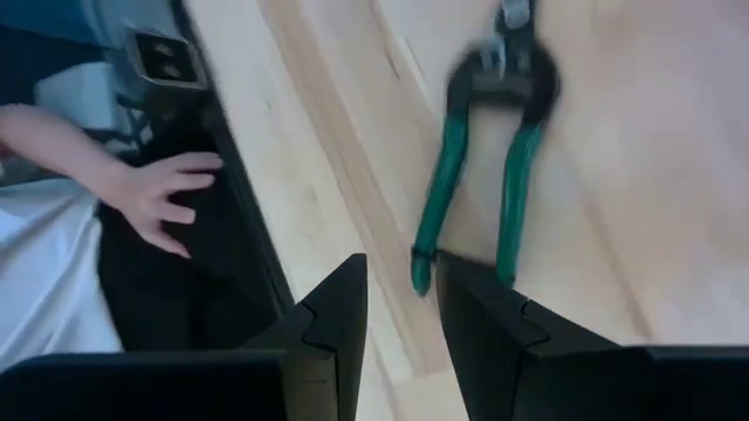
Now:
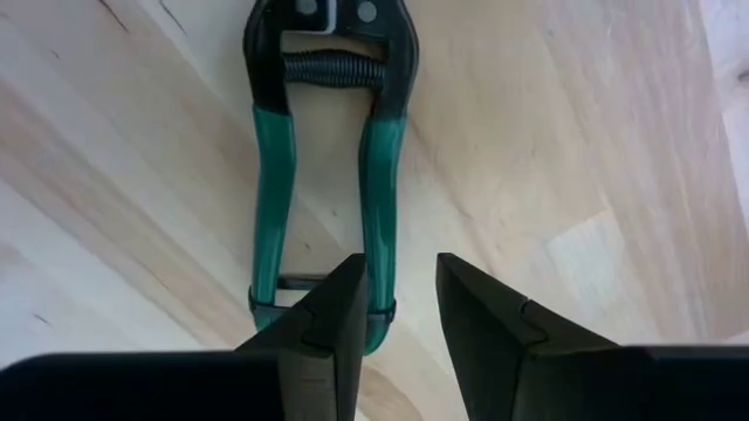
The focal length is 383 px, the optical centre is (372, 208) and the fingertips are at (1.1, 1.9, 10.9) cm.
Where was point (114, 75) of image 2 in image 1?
[385, 100]
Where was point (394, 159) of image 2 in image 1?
[527, 160]
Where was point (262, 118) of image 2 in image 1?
[448, 126]
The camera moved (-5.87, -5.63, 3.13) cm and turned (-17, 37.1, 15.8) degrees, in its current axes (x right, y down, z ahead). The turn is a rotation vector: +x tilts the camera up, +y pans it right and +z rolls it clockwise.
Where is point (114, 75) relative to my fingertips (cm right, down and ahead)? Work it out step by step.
In image 1: (385, 100)
Lens distortion: small
Corrected for the turn = (385, 100) rotated by (17, -37.1, -15.8) degrees = (8, -49)
Shift in y = -49 - 75 = -124 px
Pixels from centre = -49 - 208 = -257 px
Depth = (focal length * move down - pixels from centre * move ahead) / shift = (383 * (-5.63) - (-257) * 3.13) / (-124) = (-2156.29 - (-804.41)) / (-124) = -1351.88 / (-124) = 10.9 cm
Right of the camera = (x - centre x) * depth / focal length = (114 - 372) * 10.9 / 383 = -7.3 cm
Down from the camera = (y - centre y) * depth / focal length = (75 - 208) * 10.9 / 383 = -3.8 cm
Offset = (right, down, depth) - fingertips = (-7.3, -3.8, 10.9) - (1.1, 1.9, 10.9) = (-8.4, -5.7, 0.0) cm
If I closed now, would that point be between the fingertips? no
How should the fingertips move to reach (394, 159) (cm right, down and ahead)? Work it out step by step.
In image 1: (527, 160)
Lens distortion: small
Corrected for the turn = (527, 160) rotated by (17, -37.1, -15.8) degrees = (234, 29)
Shift in x = 234 - 394 = -160 px
Pixels from centre = 234 - 372 = -138 px
Depth = (focal length * move right - pixels from centre * move ahead) / shift = (383 * (-5.87) - (-138) * 3.13) / (-160) = (-2248.21 - (-431.94)) / (-160) = -1816.27 / (-160) = 11.4 cm
Right of the camera = (x - centre x) * depth / focal length = (394 - 372) * 11.4 / 383 = 0.7 cm
Down from the camera = (y - centre y) * depth / focal length = (159 - 208) * 11.4 / 383 = -1.5 cm
Offset = (right, down, depth) - fingertips = (0.7, -1.5, 11.4) - (1.1, 1.9, 10.9) = (-0.4, -3.4, 0.5) cm
If I closed now, would that point be between the fingertips? no
